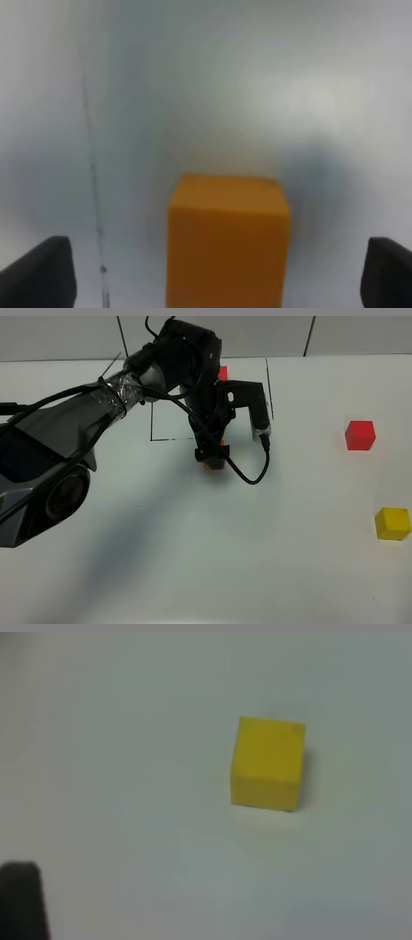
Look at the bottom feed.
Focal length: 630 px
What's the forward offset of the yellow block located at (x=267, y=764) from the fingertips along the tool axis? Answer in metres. It's 0.226 metres.
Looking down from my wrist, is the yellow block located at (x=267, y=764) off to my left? nope
